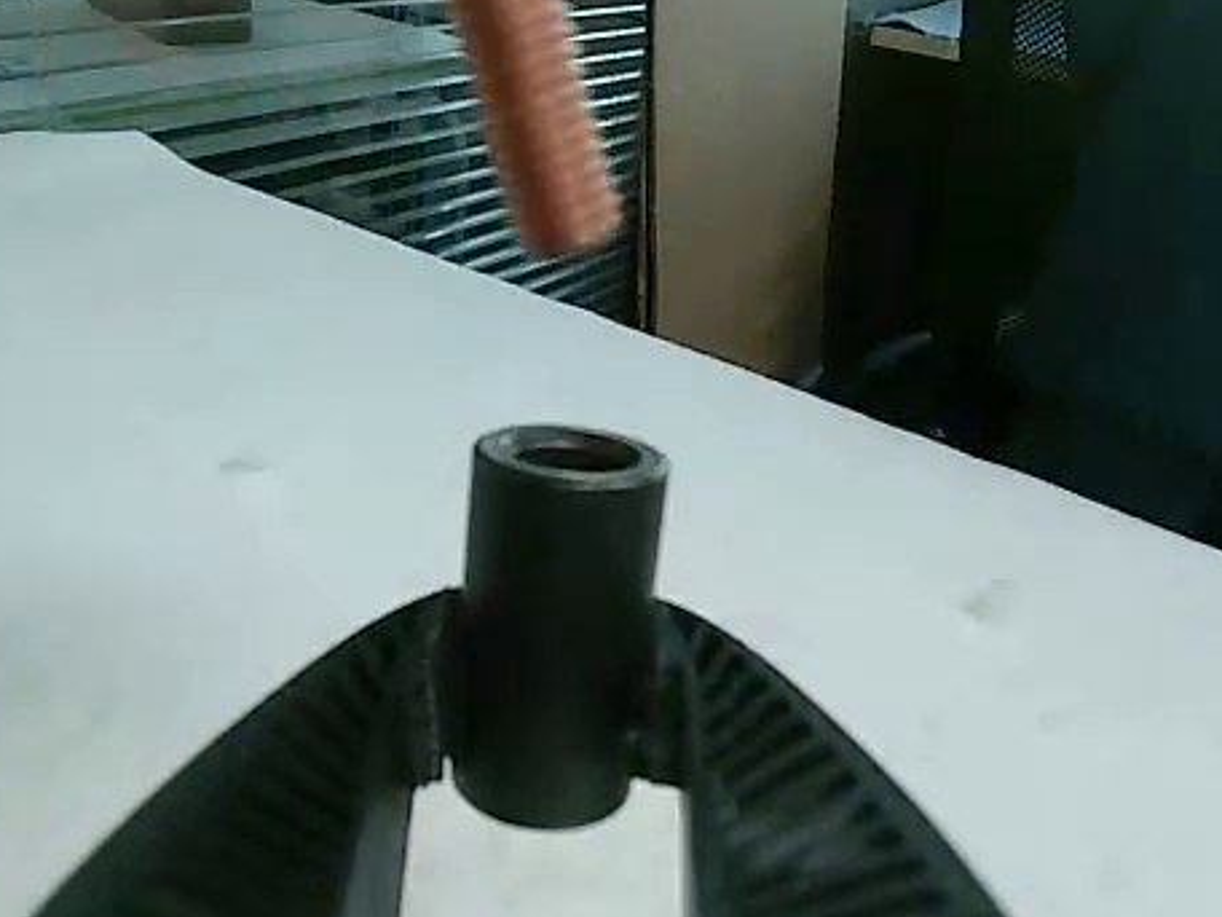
the black sleeve width estimate (millimetres) = 22
the black sleeve depth (millimetres) = 118
the black sleeve size along longest axis (millimetres) = 41
